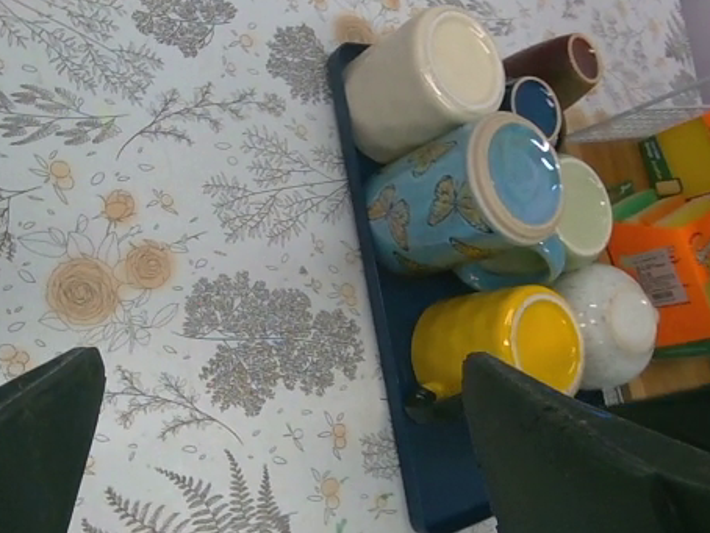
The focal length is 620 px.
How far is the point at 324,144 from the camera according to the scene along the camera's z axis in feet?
1.46

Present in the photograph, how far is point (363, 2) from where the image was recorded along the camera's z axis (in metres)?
0.49

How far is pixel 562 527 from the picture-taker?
9.8 cm

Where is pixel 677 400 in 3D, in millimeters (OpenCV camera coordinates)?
(147, 62, 294)

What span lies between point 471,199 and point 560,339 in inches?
4.83

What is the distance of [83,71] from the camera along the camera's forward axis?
1.161 feet

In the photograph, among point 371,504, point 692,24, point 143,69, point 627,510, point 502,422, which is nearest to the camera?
point 627,510

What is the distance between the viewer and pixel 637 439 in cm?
9.3

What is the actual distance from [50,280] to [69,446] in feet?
0.75

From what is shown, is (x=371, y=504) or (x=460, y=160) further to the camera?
(x=371, y=504)

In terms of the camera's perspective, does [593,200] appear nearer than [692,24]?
Yes

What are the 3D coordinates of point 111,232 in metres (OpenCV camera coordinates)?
(-0.141, -0.020, 0.345)

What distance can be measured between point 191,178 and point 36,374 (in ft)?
0.92

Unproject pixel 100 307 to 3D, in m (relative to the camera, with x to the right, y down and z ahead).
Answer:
(-0.143, 0.023, 0.333)

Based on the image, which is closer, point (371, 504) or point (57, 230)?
point (57, 230)

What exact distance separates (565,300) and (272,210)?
0.716 ft

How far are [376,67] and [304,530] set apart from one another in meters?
0.30

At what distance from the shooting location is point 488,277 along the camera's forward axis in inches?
17.85

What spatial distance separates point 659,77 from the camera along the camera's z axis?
0.73 meters

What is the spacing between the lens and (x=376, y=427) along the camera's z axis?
423 mm

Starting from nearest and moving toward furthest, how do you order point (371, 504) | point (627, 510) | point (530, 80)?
point (627, 510) → point (371, 504) → point (530, 80)

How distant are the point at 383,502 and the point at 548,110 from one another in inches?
11.86

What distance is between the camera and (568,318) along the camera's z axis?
424 millimetres
